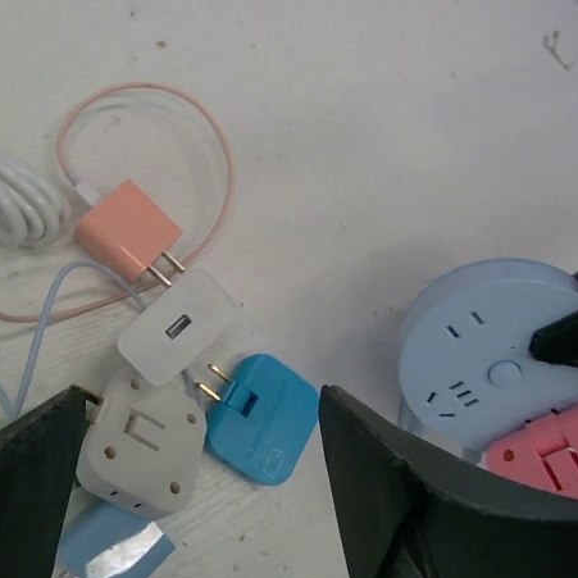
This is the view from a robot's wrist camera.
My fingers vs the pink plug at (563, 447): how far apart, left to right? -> right by 158 mm
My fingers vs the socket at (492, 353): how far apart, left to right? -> right by 135 mm
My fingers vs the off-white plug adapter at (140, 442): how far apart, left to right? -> left by 34 mm
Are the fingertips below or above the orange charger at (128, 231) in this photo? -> below
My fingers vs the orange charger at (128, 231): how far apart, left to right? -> left by 45 mm
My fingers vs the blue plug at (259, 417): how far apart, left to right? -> right by 24 mm
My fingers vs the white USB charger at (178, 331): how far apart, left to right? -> left by 15 mm
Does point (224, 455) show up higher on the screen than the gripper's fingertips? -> no
